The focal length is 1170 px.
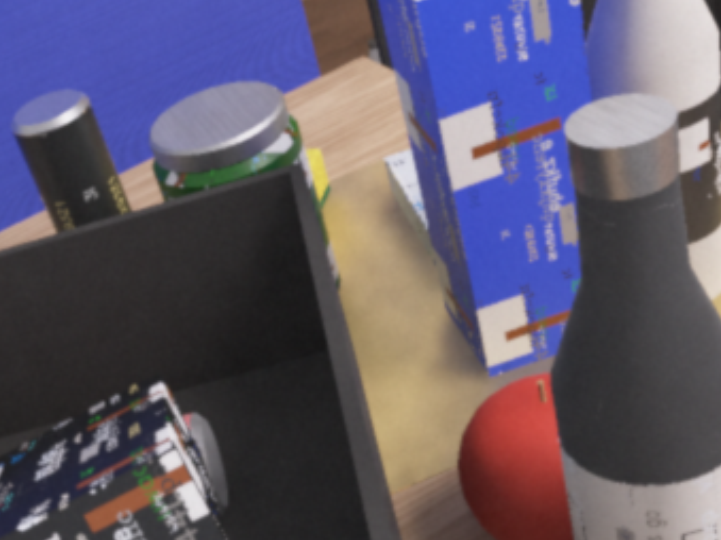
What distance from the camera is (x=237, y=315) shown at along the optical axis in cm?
64.9

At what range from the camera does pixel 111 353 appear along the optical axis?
65.0cm

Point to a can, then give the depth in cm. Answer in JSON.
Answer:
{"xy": [69, 160], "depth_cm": 71.7}

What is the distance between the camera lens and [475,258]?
58.7cm

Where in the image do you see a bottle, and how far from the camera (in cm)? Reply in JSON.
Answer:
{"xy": [651, 419], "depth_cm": 37.4}

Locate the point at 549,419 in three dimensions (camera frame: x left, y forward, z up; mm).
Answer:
(-75, 485, -61)

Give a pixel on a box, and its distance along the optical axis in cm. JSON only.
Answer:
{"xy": [71, 536], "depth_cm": 33.0}

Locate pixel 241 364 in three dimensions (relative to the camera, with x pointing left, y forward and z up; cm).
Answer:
(6.8, 66.8, -5.4)

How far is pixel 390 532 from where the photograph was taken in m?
0.386

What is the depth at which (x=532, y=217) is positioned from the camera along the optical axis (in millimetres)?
584

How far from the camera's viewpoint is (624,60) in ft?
1.867

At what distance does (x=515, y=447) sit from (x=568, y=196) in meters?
0.151

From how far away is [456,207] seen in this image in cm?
57.0

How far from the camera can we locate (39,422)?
0.668 meters
